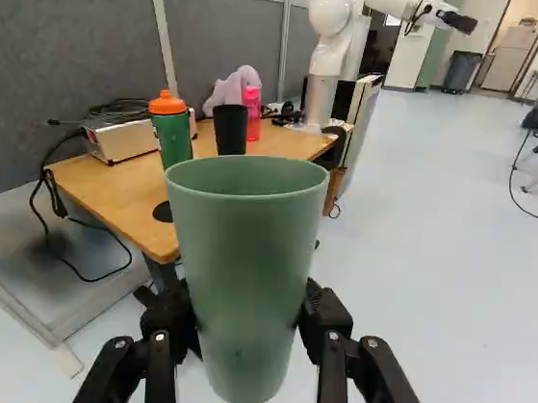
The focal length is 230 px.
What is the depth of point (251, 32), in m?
1.127
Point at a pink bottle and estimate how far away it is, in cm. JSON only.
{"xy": [251, 92], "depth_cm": 74.0}
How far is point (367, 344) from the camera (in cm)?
11.8
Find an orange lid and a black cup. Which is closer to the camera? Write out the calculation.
Orange lid: pixel (167, 104), depth: about 40.2 cm
Black cup: pixel (230, 116), depth: about 52.2 cm
Compare the depths: 40.2 < 52.2
Closer to the camera: orange lid
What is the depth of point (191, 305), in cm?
15.2
